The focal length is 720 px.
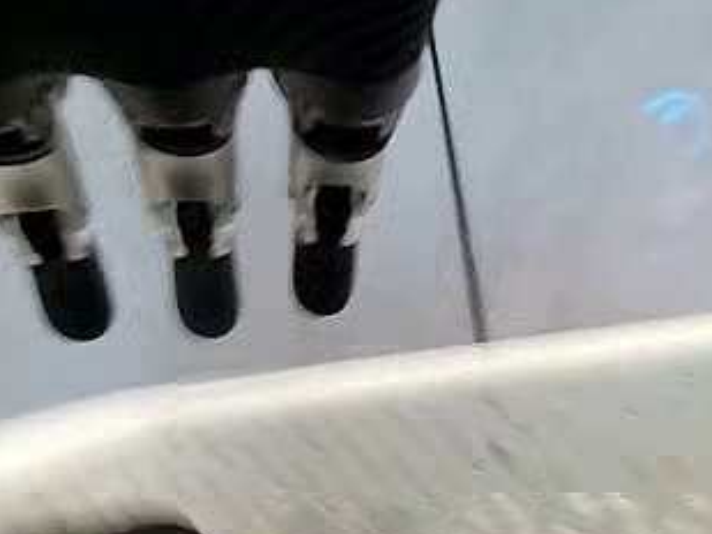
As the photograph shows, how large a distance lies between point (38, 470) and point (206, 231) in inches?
2.41

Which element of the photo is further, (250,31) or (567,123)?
(567,123)

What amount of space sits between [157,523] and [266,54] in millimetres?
86

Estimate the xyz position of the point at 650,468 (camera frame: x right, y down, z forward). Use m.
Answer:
(0.073, 0.050, 0.170)

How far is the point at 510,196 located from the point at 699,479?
0.463 m

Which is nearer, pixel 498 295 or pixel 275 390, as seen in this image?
pixel 275 390

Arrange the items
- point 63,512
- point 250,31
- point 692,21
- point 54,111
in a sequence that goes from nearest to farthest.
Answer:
point 250,31
point 54,111
point 63,512
point 692,21

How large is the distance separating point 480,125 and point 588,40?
11.0 centimetres

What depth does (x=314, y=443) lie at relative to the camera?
0.549ft

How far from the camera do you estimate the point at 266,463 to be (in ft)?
0.548

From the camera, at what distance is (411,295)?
659mm

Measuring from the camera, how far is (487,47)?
0.621 m

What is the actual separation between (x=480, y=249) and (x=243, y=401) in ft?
1.561

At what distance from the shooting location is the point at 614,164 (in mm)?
551

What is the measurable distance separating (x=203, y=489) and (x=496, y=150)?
0.500 metres

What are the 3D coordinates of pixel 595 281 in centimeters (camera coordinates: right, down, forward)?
(18.9, 1.2, 55.7)

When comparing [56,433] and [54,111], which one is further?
[56,433]

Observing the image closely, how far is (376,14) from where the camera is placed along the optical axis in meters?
0.065

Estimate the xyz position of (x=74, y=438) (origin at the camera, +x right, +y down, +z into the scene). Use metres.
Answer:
(-0.066, 0.041, 0.177)

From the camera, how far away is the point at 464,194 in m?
0.635

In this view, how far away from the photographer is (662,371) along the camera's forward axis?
0.198m

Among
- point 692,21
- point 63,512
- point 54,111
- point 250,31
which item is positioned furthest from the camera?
point 692,21

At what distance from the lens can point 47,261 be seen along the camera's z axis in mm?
186
